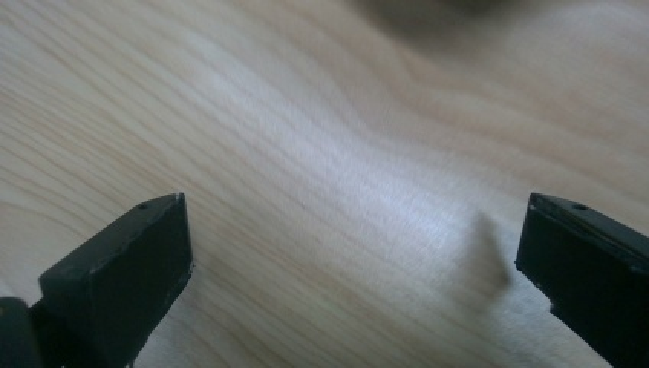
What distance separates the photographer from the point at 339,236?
10.4 cm

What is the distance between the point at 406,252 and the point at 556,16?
10.7cm

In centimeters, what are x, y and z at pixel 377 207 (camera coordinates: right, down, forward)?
(1.7, 0.8, 10.7)

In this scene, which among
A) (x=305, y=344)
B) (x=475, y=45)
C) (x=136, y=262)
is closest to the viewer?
(x=136, y=262)

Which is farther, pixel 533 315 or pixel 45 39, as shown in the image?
pixel 45 39

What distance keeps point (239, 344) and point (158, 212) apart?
47 millimetres

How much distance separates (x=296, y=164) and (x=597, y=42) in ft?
0.39

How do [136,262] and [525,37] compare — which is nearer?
[136,262]

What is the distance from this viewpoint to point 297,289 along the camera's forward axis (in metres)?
0.10

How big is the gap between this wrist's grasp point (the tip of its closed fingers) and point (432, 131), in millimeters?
37

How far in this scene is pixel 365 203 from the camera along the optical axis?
0.11 metres

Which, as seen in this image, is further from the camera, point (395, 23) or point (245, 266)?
point (395, 23)

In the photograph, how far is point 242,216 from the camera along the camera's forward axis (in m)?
0.11

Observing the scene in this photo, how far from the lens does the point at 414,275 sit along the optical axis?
10.1cm

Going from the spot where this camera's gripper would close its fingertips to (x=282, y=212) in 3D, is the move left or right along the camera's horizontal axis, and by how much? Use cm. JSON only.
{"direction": "left", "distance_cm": 2.2}

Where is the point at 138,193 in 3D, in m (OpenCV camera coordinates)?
(-0.060, 0.003, 0.108)

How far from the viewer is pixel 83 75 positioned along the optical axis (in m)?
0.12

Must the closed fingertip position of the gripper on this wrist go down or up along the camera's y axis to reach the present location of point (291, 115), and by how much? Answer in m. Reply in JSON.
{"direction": "up", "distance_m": 0.030}

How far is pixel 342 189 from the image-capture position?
0.354 feet

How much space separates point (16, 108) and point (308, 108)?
0.339ft

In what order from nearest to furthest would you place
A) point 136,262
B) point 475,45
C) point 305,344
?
point 136,262
point 305,344
point 475,45

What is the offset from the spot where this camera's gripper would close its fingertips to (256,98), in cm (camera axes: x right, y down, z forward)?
(-3.2, -3.6, 0.4)

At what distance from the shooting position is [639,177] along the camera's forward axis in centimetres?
10.9

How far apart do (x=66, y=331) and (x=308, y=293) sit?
60mm

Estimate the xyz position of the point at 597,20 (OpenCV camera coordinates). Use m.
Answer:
(0.103, -0.061, 0.124)

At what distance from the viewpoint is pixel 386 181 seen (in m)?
0.11

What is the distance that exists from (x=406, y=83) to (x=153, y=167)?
0.299 feet
